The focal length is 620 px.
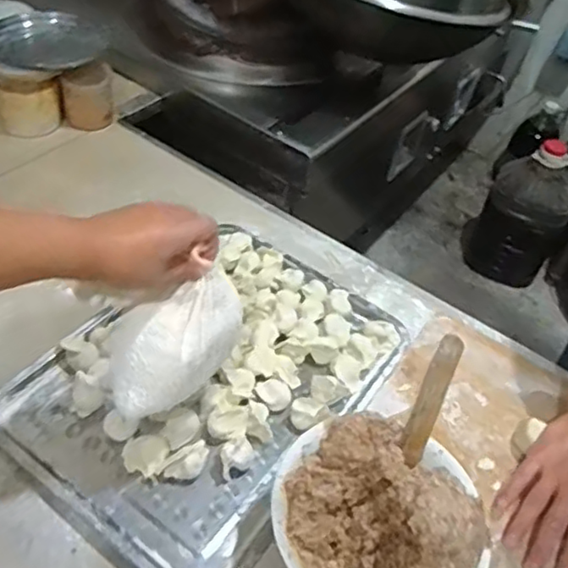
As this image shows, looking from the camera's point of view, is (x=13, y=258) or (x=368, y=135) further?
(x=368, y=135)

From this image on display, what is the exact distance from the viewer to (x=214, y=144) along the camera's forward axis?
1140 mm

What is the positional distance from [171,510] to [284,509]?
14.0 centimetres

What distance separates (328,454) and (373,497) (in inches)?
2.49

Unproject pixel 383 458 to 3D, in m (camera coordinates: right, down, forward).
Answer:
(0.087, 0.148, 0.558)

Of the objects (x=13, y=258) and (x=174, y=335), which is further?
(x=174, y=335)

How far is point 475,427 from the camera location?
0.739m

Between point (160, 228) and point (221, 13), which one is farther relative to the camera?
point (221, 13)

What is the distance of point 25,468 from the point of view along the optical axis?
2.156 ft

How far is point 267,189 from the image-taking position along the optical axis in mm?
1127

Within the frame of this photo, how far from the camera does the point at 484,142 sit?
2.472m

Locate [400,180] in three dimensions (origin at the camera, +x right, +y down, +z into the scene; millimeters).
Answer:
(302, -273, 1593)

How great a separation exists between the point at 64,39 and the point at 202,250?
2.343 ft

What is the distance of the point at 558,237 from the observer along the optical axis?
200.5cm

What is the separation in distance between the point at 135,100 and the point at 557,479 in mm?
920

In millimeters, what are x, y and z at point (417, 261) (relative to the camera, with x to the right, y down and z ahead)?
(446, -82, 2079)

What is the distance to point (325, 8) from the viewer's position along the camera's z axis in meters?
1.131

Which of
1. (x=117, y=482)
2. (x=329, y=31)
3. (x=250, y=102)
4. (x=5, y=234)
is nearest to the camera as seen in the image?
(x=5, y=234)

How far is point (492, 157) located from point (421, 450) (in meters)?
2.100

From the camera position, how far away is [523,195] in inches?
71.31

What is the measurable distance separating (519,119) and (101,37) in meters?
1.736

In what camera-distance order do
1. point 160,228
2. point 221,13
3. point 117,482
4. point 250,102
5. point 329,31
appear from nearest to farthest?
point 160,228, point 117,482, point 329,31, point 250,102, point 221,13

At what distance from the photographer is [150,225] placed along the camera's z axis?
499 millimetres
